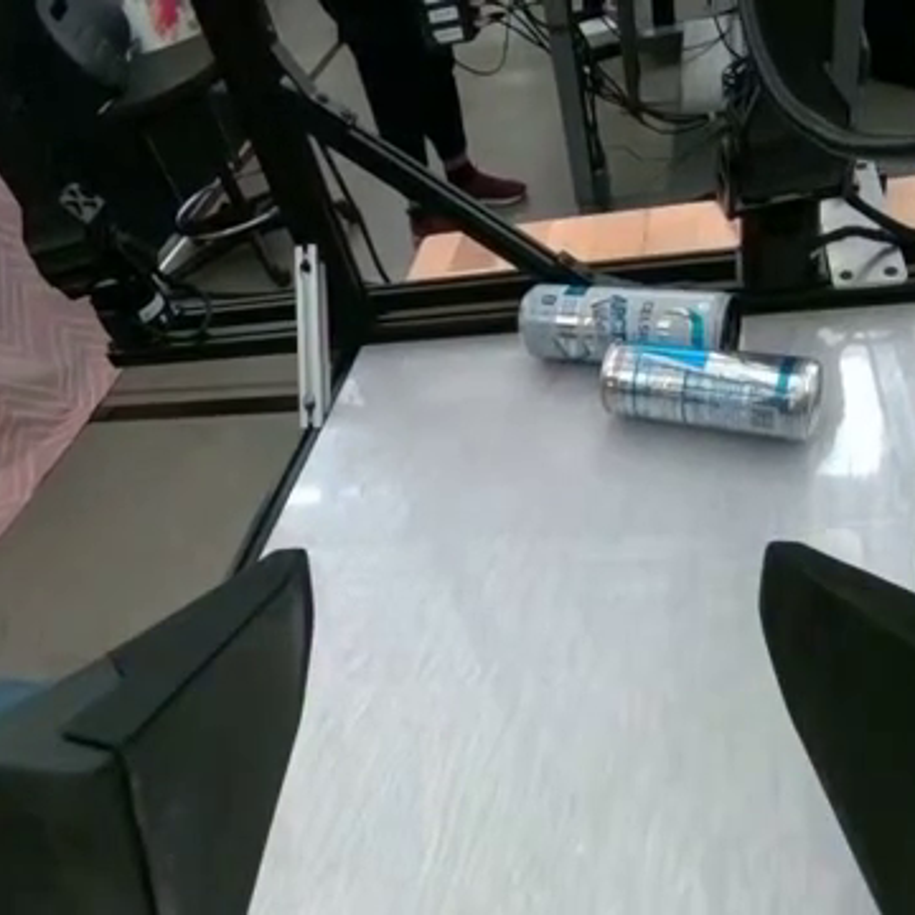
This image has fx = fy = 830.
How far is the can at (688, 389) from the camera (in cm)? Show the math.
Real span ≈ 13.9 cm
Edges: (600, 382), (820, 400)
Apparent span = sqrt((820 - 600)^2 + (400 - 382)^2) = 221 px
Distance from the camera = focal length * real span / apparent span = 830 * 13.9 / 221 = 52.2 cm
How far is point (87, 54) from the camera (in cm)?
237.4
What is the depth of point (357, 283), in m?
0.73
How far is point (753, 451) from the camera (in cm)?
53.8
